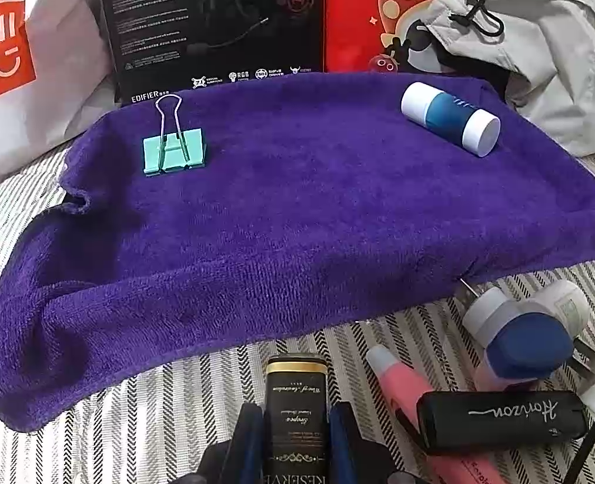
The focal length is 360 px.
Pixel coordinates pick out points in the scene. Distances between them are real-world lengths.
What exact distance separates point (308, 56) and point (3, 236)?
1.062 feet

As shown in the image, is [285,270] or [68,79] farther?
[68,79]

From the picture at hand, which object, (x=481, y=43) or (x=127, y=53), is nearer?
(x=481, y=43)

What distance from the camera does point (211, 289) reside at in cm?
12.2

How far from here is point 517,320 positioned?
10.7 cm

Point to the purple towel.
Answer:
[301, 220]

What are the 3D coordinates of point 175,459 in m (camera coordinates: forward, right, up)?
(0.104, -0.044, -0.074)

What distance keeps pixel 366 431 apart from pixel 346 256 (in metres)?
0.063

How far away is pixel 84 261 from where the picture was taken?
153mm

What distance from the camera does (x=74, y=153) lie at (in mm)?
216

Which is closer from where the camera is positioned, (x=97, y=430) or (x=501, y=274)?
(x=97, y=430)

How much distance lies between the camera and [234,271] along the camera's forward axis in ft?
0.401

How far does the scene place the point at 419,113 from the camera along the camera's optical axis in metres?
0.267

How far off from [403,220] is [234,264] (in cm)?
10.4

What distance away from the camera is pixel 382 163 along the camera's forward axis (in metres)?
0.231

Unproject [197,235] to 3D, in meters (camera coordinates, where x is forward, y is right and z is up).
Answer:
(0.182, -0.051, 0.004)

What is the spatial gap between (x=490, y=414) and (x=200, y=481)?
0.090 m

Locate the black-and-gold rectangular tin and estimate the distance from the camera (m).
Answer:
[294,454], 0.098 m

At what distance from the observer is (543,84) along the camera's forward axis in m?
0.267
